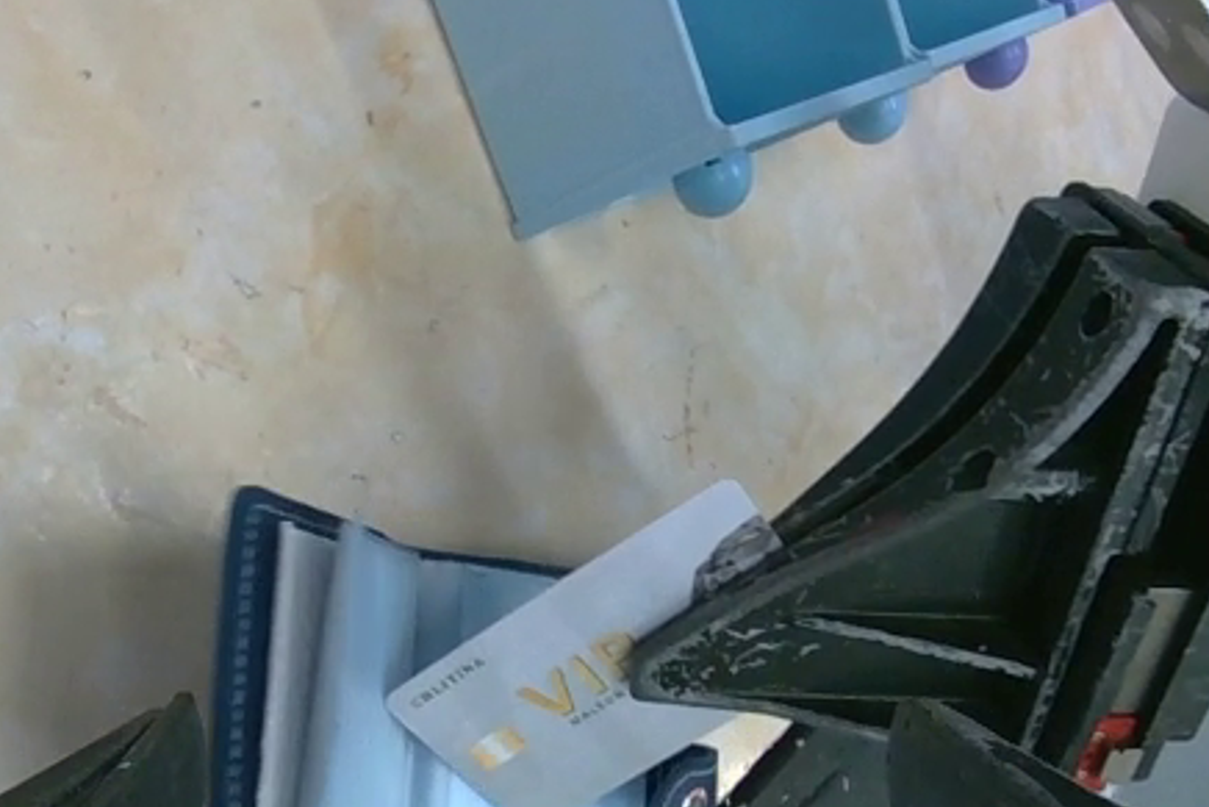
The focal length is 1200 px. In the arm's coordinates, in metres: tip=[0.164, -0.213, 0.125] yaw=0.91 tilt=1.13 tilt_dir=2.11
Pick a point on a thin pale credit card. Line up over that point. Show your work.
Thin pale credit card: at (519, 708)
Going straight down, the gripper lands at: (299, 733)
Gap right in the image: about 0.061 m
Gap up in the image: about 0.006 m
Image right, in the arm's axes = (cos(yaw), sin(yaw)) = (cos(0.91), sin(0.91)) = (0.614, 0.790)
Image up, in the arm's axes = (-sin(yaw), cos(yaw)) = (-0.790, 0.614)
Move = gap right * image right + gap up * image up = 0.061 * (0.614, 0.790) + 0.006 * (-0.790, 0.614) = (0.033, 0.052) m
Goal = tip + move = (0.164, -0.213) + (0.033, 0.052) = (0.197, -0.161) m
Distance to move = sqrt(0.033^2 + 0.052^2) = 0.062 m
Already lined up (within 0.02 m)? 0.062 >= 0.02, so no
